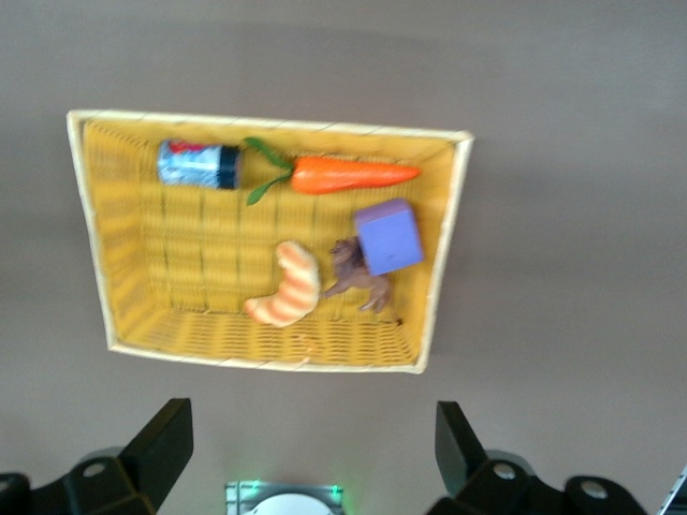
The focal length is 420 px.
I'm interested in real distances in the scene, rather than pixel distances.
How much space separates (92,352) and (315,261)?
338 millimetres

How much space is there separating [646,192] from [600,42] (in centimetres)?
18.7

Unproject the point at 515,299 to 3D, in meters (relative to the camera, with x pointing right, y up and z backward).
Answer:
(0.224, -0.054, -0.548)

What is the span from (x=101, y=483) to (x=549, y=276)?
544mm

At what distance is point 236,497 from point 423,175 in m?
0.593

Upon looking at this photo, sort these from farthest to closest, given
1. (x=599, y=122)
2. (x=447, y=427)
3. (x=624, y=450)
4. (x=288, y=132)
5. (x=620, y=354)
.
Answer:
1. (x=624, y=450)
2. (x=620, y=354)
3. (x=599, y=122)
4. (x=288, y=132)
5. (x=447, y=427)

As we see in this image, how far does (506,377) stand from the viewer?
1.954 feet

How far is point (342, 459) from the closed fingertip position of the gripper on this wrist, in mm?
550

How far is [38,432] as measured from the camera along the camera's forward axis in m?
0.615

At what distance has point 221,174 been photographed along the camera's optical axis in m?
0.428

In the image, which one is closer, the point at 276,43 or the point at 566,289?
the point at 276,43

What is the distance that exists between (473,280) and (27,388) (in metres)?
0.640

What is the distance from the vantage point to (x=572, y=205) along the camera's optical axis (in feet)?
1.649

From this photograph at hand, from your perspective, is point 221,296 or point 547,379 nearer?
point 221,296

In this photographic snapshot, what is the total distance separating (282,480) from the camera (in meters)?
0.665

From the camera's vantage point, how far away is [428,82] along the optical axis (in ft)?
1.467

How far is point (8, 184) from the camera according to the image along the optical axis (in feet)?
1.564

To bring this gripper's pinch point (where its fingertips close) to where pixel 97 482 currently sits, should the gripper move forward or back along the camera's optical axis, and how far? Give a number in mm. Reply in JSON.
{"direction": "back", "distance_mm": 64}

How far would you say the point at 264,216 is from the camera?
49.7 cm

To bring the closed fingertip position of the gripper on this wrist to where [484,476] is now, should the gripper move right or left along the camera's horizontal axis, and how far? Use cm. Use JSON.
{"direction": "right", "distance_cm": 4.5}

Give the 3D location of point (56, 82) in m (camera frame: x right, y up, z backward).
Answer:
(-0.309, 0.189, -0.438)

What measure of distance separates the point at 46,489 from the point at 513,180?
496 mm

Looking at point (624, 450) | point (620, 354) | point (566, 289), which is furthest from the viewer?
point (624, 450)

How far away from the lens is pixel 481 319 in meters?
0.559

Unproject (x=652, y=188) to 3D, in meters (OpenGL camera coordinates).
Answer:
(0.370, 0.086, -0.497)

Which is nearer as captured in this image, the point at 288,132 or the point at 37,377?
the point at 288,132

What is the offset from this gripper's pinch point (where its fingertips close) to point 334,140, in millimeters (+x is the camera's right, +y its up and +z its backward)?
(-1, 181, -257)
